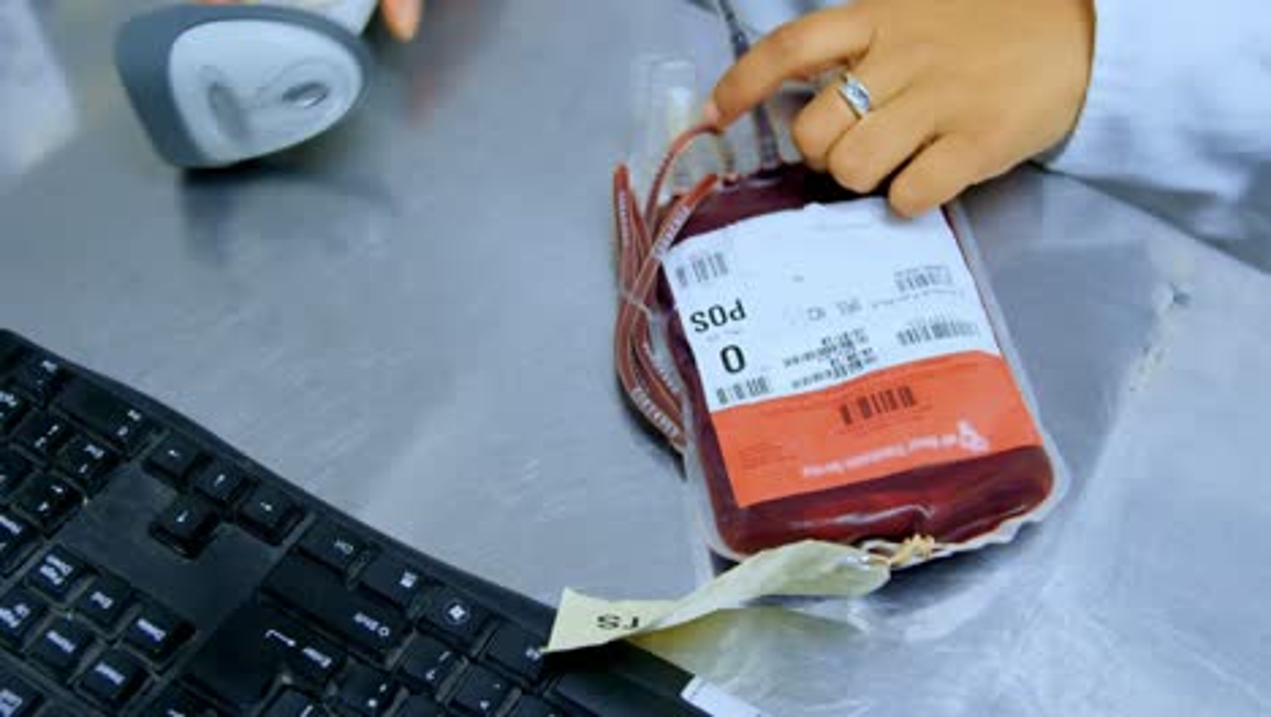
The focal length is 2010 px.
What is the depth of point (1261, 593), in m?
0.65
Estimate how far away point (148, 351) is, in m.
0.70
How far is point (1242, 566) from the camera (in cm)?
65.2
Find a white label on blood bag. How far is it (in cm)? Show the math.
Location: (821, 300)
Opposite edges: (680, 313), (973, 286)
Apparent span = √((973 - 680)² + (313 - 286)²) = 294 px
True span ≈ 10.0 cm
Distance from the camera = focal length × true span / apparent span = 2010 × 10.0 / 294 = 68.4 cm
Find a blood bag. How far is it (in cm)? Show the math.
Location: (821, 362)
Opposite edges: (615, 199), (1033, 520)
Apparent span = √((1033 - 615)² + (520 - 199)²) = 527 px
True span ≈ 17.5 cm
Distance from the camera = focal length × true span / apparent span = 2010 × 17.5 / 527 = 66.7 cm
